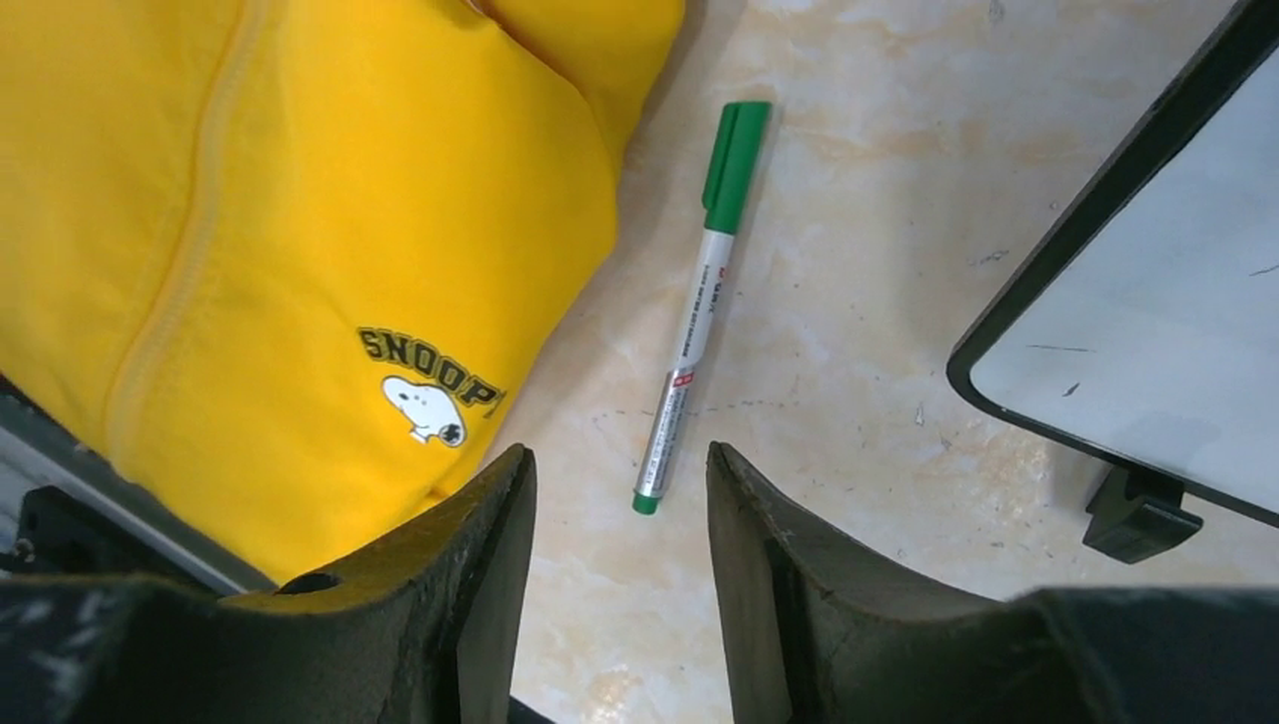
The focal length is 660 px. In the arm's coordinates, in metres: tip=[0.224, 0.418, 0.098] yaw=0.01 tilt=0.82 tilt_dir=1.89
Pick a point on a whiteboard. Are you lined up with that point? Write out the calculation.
Whiteboard: pixel (1134, 361)
Spot straight below the gripper: (700, 404)
Error right in the image ≈ 0.104 m
Error up in the image ≈ 0.023 m
Image right, in the arm's axes = (cos(yaw), sin(yaw)) = (cos(0.01), sin(0.01)) = (1.000, 0.010)
Image up, in the arm's axes = (-sin(yaw), cos(yaw)) = (-0.010, 1.000)
Move = error right × image right + error up × image up = 0.104 × (1.000, 0.010) + 0.023 × (-0.010, 1.000) = (0.104, 0.024) m
New position = tip + move = (0.224, 0.418) + (0.104, 0.024) = (0.328, 0.442) m
Distance to move = √(0.104² + 0.024²) = 0.107 m
Lined up (within 0.02 m)? 0.107 ≥ 0.02, so no
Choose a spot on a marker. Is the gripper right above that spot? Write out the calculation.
Marker: pixel (744, 119)
Spot straight below the gripper: (700, 404)
Error right in the image ≈ 0.016 m
Error up in the image ≈ 0.091 m
Image right, in the arm's axes = (cos(yaw), sin(yaw)) = (cos(0.01), sin(0.01)) = (1.000, 0.010)
Image up, in the arm's axes = (-sin(yaw), cos(yaw)) = (-0.010, 1.000)
Move = error right × image right + error up × image up = 0.016 × (1.000, 0.010) + 0.091 × (-0.010, 1.000) = (0.015, 0.091) m
New position = tip + move = (0.224, 0.418) + (0.015, 0.091) = (0.239, 0.509) m
Distance to move = √(0.015² + 0.091²) = 0.092 m
Lined up (within 0.02 m)? 0.092 ≥ 0.02, so no
